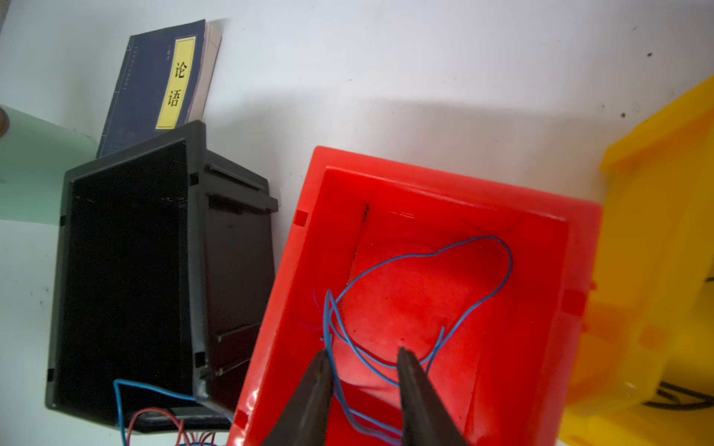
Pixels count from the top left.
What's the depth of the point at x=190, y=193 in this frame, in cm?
14 cm
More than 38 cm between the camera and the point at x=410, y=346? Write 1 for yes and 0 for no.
0
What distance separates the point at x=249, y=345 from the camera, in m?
0.15 m
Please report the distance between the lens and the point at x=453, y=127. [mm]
185 mm
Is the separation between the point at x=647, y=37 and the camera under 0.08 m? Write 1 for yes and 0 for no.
0
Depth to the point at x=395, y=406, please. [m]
0.17 m
